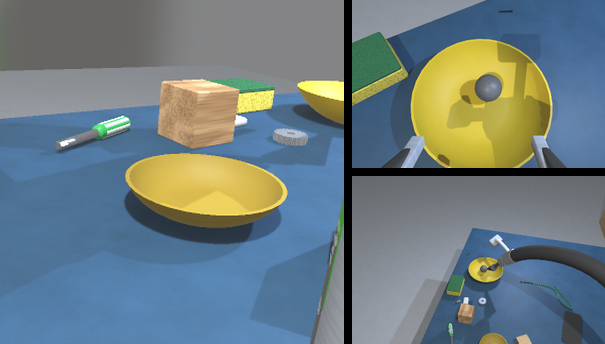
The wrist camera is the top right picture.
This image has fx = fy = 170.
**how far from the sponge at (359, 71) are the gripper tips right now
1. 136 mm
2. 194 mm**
2

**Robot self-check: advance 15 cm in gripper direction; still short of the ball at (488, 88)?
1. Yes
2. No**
2

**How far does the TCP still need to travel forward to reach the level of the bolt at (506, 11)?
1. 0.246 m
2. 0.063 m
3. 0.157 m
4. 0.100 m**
1

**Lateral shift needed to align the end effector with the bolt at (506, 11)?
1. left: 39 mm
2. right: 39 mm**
2

